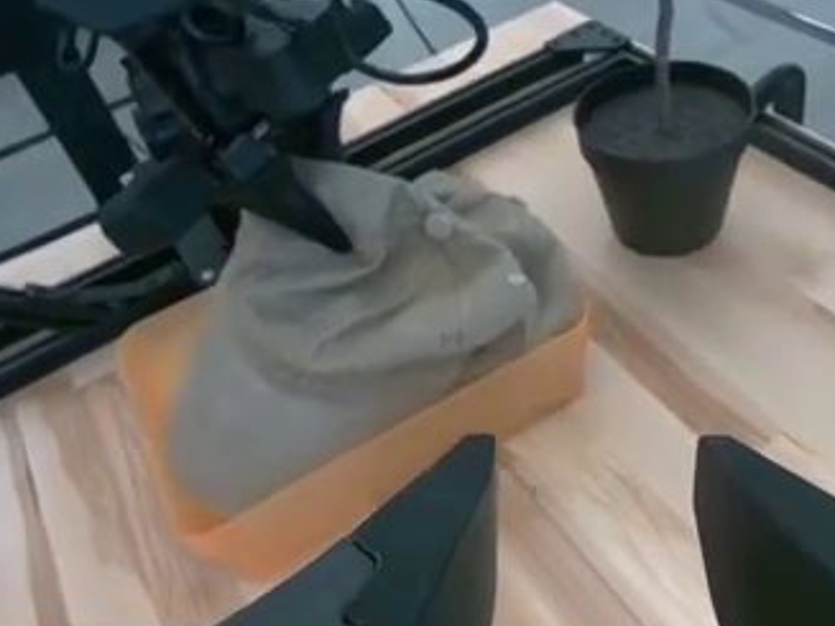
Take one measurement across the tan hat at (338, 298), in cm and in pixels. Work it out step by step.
Real span ~ 22.4 cm
Edges: (181, 387), (515, 199)
Span in pixels = sqrt((515 - 181)**2 + (387 - 199)**2) = 383 px
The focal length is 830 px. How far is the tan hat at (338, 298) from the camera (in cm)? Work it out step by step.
Distance from the camera = focal length * real span / span in pixels = 830 * 22.4 / 383 = 48.5 cm
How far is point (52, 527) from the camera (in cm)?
51.6
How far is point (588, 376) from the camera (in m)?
0.534
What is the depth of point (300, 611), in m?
0.061
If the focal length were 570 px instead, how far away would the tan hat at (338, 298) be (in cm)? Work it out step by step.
Distance from the camera = focal length * real span / span in pixels = 570 * 22.4 / 383 = 33.3 cm
